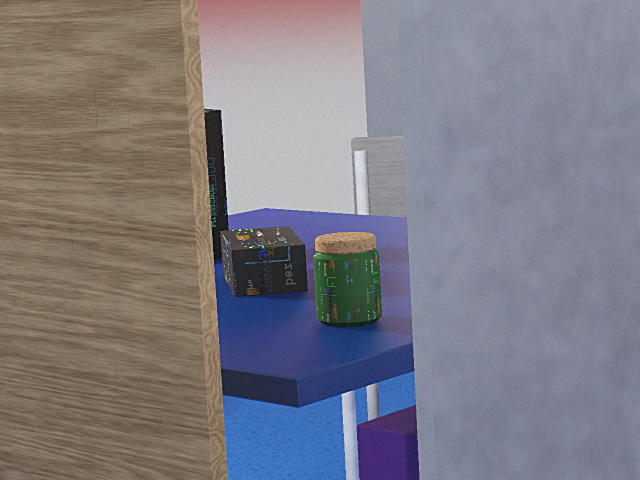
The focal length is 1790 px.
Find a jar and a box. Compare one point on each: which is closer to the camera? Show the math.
Jar: pixel (347, 279), depth ≈ 191.9 cm
Box: pixel (263, 261), depth ≈ 214.9 cm
Depths: 191.9 < 214.9
Closer to the camera: jar
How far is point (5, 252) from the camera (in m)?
1.772
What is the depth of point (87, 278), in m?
1.693
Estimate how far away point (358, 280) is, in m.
1.921
